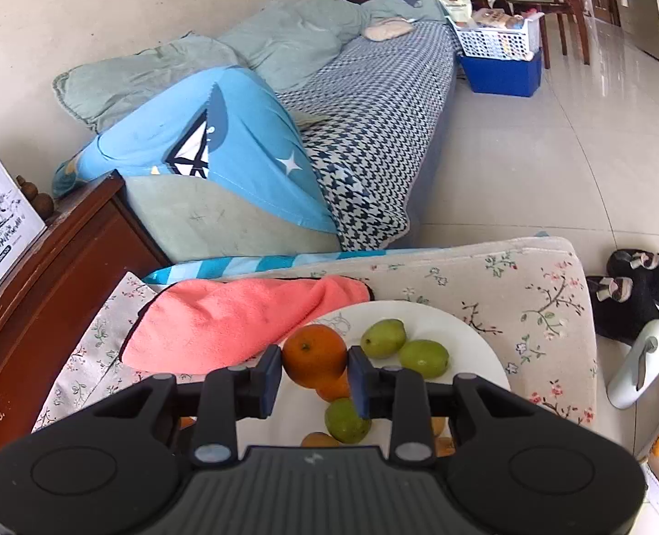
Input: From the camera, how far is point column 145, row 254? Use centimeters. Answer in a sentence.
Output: In this image, the depth of point column 145, row 254 is roughly 50.8 centimeters.
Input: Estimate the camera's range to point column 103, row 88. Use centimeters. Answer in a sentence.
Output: The camera sees point column 103, row 88 at a depth of 58.2 centimeters.
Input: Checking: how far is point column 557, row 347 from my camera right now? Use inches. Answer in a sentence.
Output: Seen from the camera, point column 557, row 347 lies at a depth of 8.2 inches.
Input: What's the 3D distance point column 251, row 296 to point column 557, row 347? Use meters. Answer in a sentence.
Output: In the real scene, point column 251, row 296 and point column 557, row 347 are separated by 0.284 meters, point to point.
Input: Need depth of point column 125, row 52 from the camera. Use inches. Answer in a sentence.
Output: Point column 125, row 52 appears at a camera distance of 28.5 inches.
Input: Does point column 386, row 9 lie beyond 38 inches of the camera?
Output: Yes.
